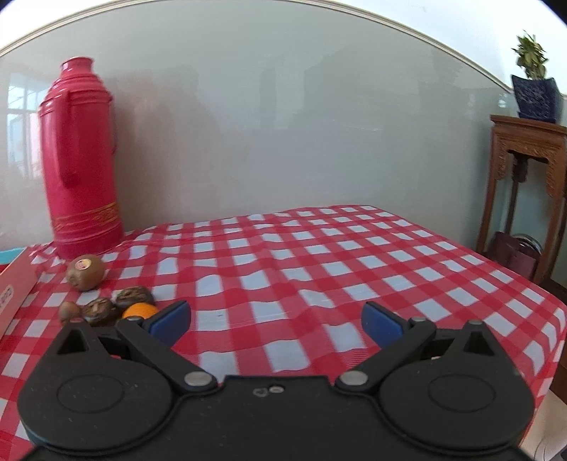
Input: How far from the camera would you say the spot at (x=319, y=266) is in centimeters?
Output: 34.4 cm
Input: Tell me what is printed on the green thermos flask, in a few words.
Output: The flask is red, not green; any print is unclear.
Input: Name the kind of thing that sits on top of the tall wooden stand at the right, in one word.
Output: Plant
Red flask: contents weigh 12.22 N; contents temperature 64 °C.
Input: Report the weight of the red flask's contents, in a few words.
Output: 12.22 N
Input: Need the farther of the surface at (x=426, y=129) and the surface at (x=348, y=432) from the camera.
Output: the surface at (x=426, y=129)
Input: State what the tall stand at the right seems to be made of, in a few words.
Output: Dark brown wood
